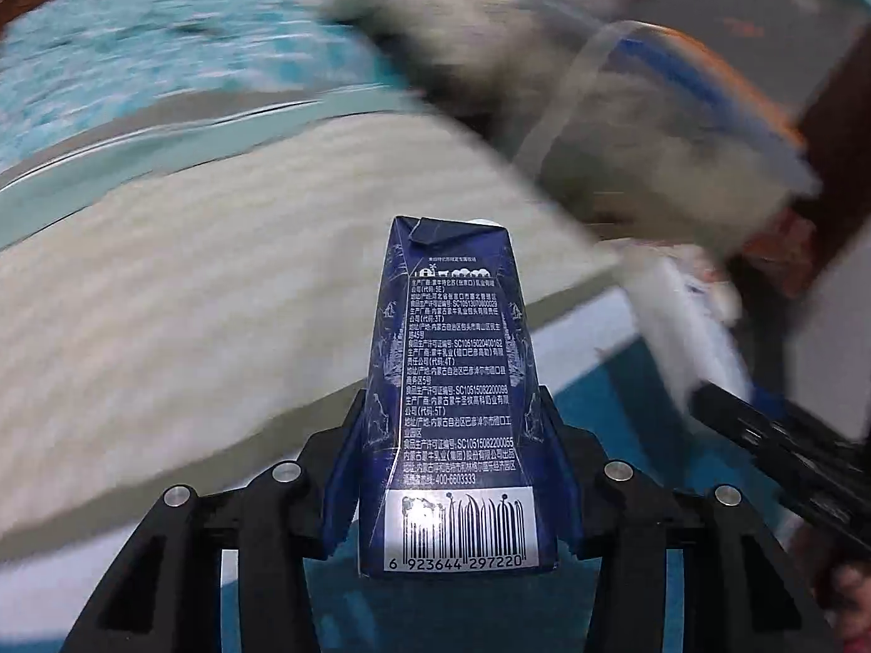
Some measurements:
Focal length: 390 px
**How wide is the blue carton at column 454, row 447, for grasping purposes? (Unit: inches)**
1.8 in

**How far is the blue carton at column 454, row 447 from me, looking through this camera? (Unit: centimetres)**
8.6 cm

